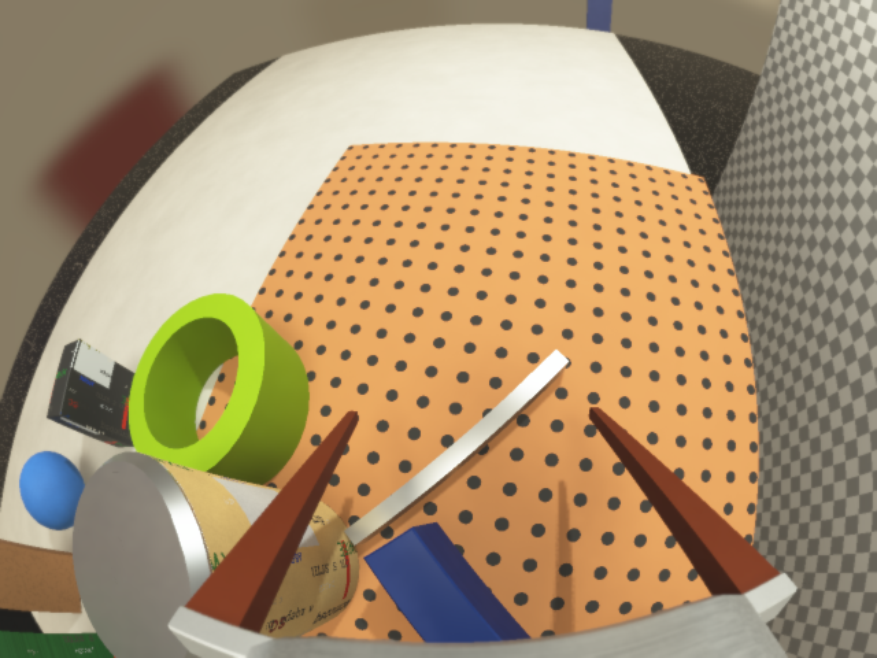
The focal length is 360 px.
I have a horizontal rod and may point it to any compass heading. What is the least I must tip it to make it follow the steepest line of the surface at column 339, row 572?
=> Around 90 degrees
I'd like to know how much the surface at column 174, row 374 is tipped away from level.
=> Around 90 degrees
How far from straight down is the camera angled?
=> Around 30 degrees
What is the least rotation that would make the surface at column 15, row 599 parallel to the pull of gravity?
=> Around 0 degrees
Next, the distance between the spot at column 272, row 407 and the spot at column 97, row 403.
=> Around 162 mm
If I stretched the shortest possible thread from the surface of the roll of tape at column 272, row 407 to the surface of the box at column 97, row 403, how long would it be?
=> Around 56 mm
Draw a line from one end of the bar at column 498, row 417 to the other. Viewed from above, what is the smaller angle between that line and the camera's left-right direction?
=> Around 40 degrees
